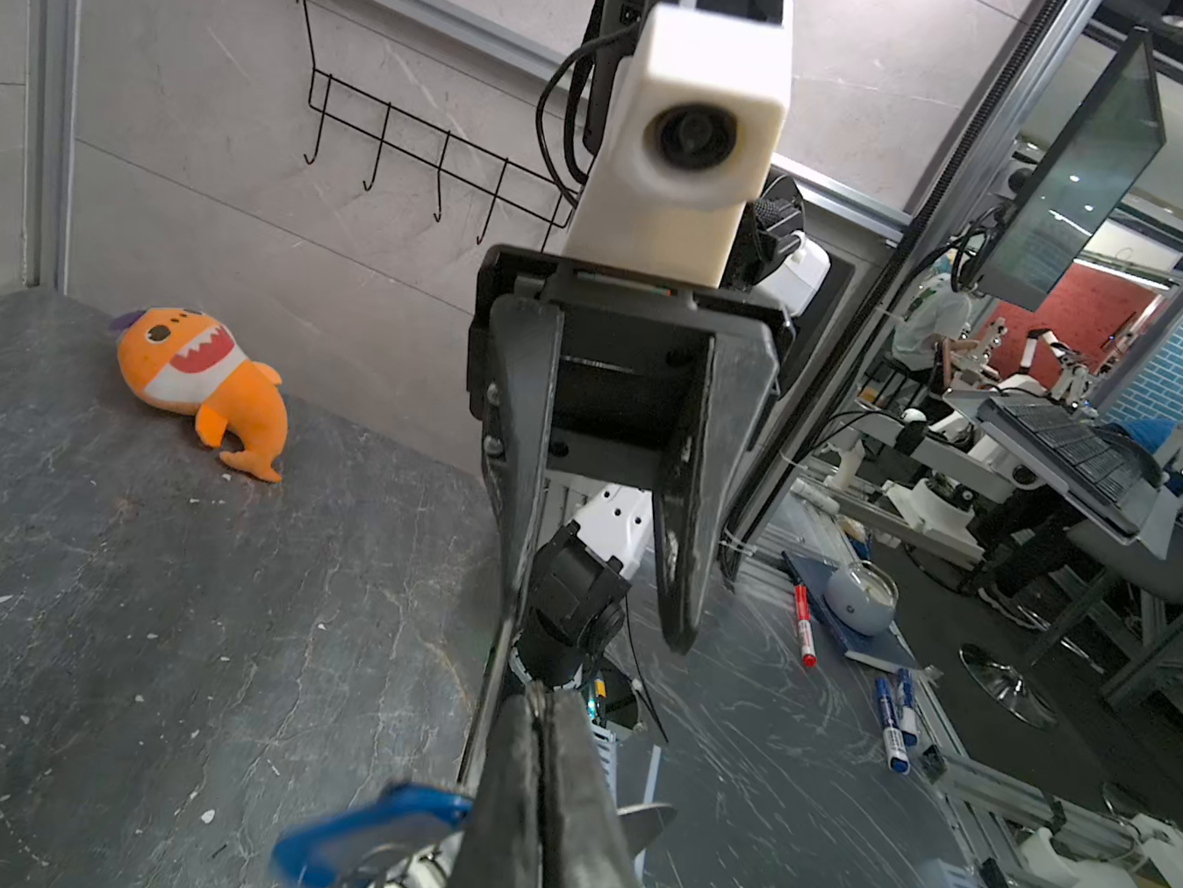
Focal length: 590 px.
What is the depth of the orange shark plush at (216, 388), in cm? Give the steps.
Real size ≈ 21.5 cm
Edges: (122, 316), (284, 440)
Apparent size = √((284 - 122)² + (440 - 316)²) = 204 px
Distance from the camera = focal length · real size / apparent size = 590 · 21.5 / 204 = 62.2 cm
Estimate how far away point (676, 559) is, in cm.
14.8
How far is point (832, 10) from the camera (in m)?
0.62
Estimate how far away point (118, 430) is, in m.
0.62
